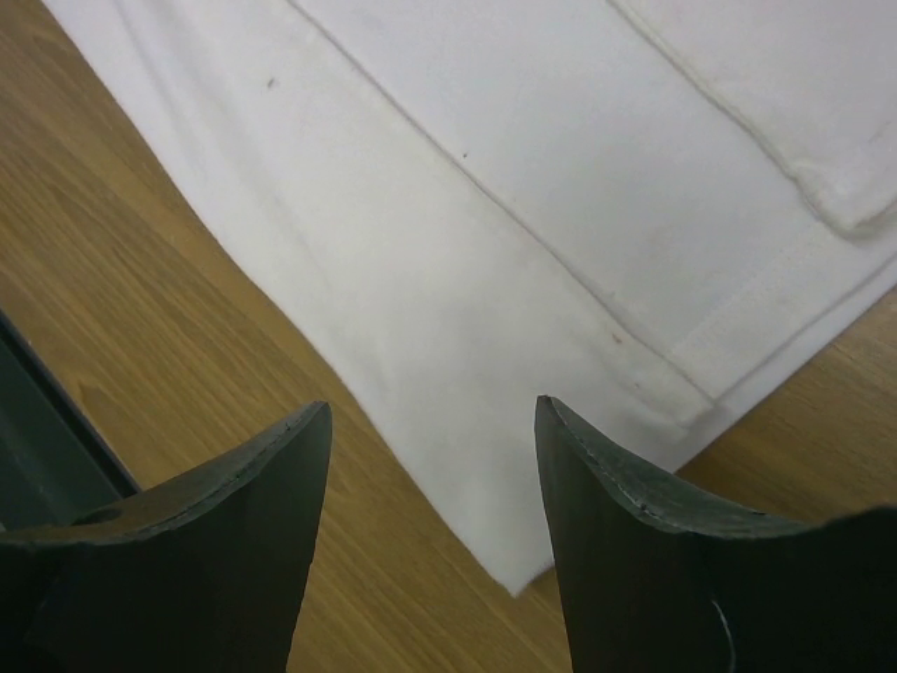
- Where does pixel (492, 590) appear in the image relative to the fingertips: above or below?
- Pixel (492, 590) appears below the fingertips in the image.
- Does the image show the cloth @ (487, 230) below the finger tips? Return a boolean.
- False.
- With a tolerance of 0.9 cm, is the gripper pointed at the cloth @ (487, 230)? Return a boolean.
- false
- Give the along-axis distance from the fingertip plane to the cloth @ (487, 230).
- Something like 8 cm.
